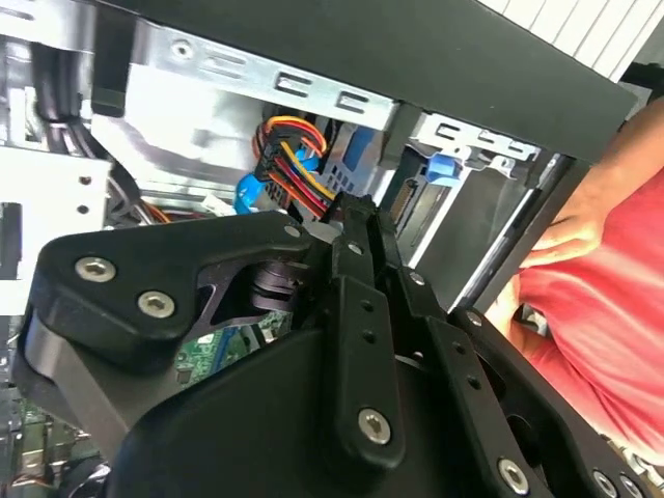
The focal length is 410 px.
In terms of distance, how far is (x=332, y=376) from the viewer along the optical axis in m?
0.07

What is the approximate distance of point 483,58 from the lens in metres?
0.14

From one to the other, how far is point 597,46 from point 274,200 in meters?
0.38

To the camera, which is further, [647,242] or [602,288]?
[602,288]

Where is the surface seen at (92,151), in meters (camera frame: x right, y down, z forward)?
(-0.085, -0.034, 0.147)

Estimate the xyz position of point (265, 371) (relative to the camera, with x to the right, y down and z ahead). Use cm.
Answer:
(-1.1, 2.2, 7.2)

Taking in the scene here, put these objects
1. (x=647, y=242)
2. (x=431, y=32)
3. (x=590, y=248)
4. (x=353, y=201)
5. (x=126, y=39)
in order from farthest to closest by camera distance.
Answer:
1. (x=647, y=242)
2. (x=590, y=248)
3. (x=353, y=201)
4. (x=431, y=32)
5. (x=126, y=39)

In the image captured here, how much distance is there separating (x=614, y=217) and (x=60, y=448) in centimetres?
74.1

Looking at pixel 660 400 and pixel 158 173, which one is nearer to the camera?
pixel 158 173

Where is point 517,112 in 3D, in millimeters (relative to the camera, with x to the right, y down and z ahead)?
(76, -55, 166)

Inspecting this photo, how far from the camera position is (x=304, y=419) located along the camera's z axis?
67 millimetres

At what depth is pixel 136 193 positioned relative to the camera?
0.580ft

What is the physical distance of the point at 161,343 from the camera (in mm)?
66

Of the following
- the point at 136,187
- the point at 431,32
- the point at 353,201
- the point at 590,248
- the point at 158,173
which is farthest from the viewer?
the point at 590,248

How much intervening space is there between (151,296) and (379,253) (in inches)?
3.24

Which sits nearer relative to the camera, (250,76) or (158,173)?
(250,76)

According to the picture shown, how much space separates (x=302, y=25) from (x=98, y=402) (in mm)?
103

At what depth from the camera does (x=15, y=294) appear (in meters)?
0.13

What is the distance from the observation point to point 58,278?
6.5cm

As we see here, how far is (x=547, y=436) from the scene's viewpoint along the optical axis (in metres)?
0.09

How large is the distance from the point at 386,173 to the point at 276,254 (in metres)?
0.10

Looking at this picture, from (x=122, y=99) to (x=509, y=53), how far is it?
0.13m

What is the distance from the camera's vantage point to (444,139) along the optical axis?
0.16m
